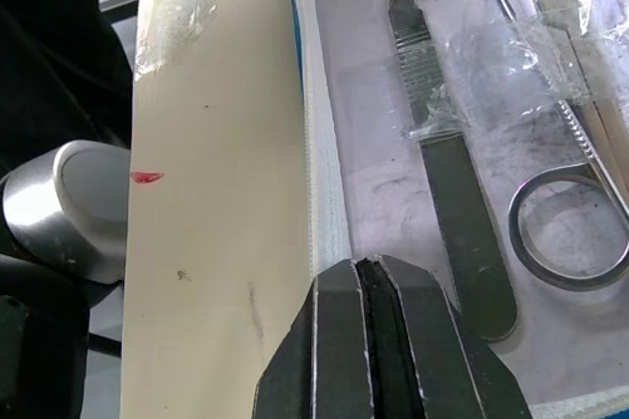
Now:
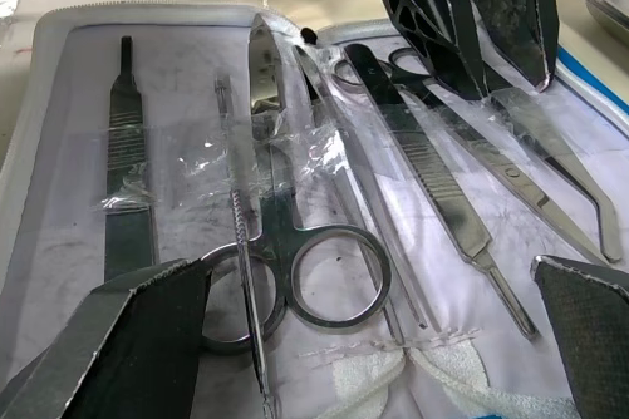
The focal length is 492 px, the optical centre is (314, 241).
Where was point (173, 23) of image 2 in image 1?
out of view
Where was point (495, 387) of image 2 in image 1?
out of view
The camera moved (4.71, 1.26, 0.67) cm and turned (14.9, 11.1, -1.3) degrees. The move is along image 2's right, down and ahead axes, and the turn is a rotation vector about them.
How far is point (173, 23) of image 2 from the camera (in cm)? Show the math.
Match in image 1: out of view, so can't triangulate
Depth ≈ 18.9 cm
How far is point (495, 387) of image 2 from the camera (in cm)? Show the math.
Match in image 1: out of view, so can't triangulate
Depth ≈ 8.9 cm
